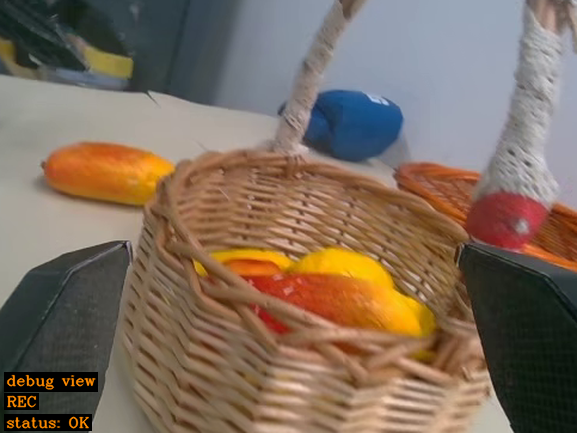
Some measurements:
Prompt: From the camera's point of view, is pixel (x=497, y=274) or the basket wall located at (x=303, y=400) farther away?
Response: The basket wall located at (x=303, y=400).

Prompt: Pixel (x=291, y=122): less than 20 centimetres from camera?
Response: No.

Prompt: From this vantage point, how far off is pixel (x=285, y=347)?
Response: Approx. 15.9 centimetres.

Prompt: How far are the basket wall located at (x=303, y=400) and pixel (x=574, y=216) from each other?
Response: Approx. 57.3 centimetres.

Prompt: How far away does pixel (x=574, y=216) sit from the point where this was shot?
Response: Approx. 61.4 centimetres.

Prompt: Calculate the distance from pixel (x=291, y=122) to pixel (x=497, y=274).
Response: Approx. 23.7 centimetres.

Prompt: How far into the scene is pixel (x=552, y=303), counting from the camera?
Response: Approx. 7.1 centimetres.

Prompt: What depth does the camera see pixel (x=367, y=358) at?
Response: Approx. 16.3 centimetres.

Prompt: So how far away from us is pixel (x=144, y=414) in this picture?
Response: Approx. 22.5 centimetres.

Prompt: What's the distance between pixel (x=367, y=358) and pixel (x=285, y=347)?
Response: Approx. 2.9 centimetres.

